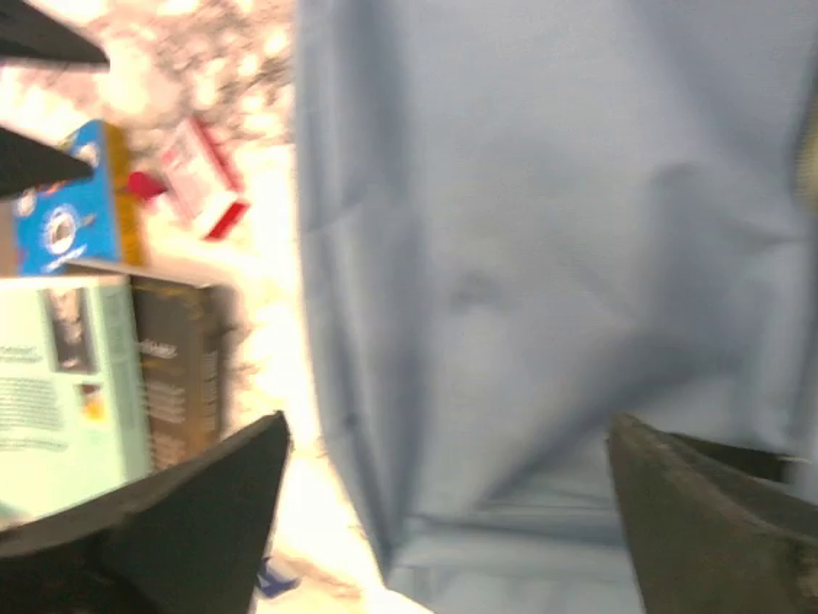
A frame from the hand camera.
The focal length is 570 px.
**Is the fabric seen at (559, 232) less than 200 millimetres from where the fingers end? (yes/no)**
yes

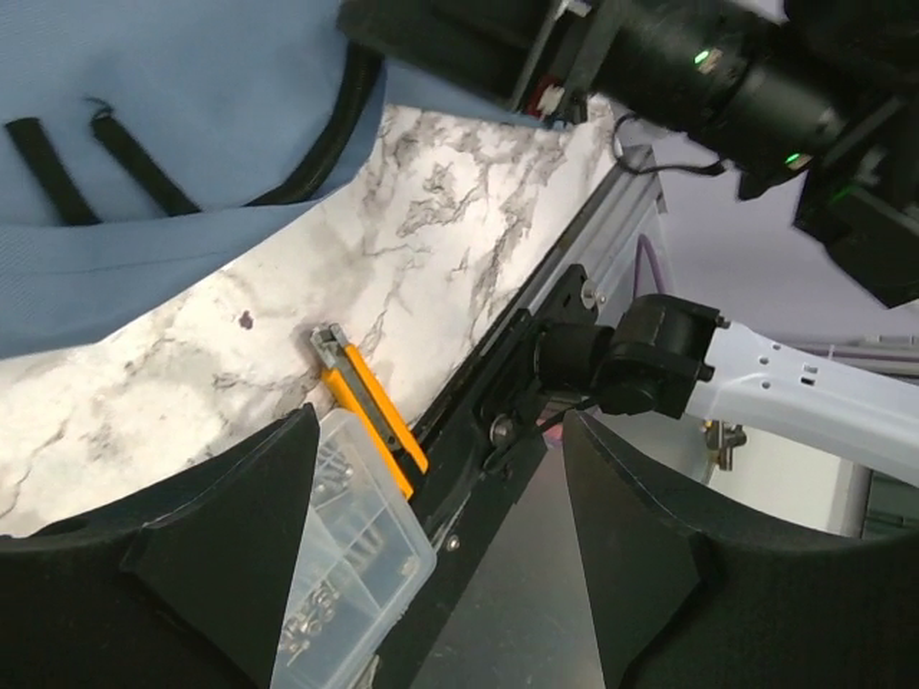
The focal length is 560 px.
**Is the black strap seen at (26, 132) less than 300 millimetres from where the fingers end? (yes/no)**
yes

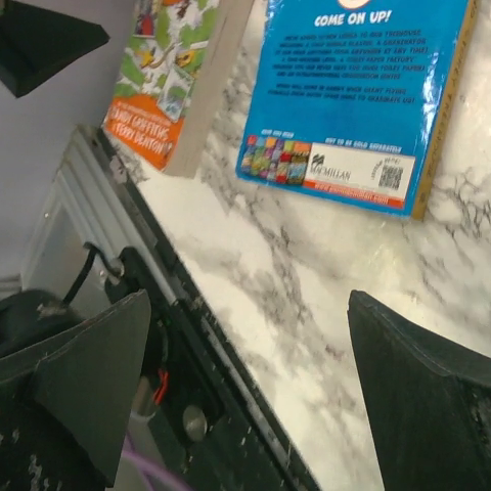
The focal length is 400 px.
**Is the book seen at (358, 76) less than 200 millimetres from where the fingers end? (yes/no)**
yes

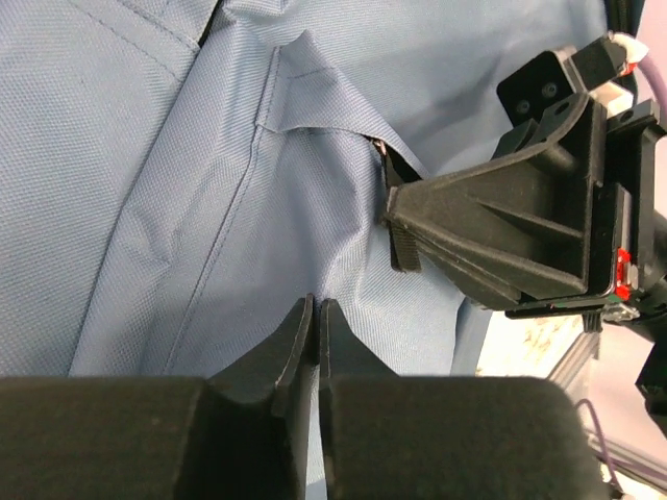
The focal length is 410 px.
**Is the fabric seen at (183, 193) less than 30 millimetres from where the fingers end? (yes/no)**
no

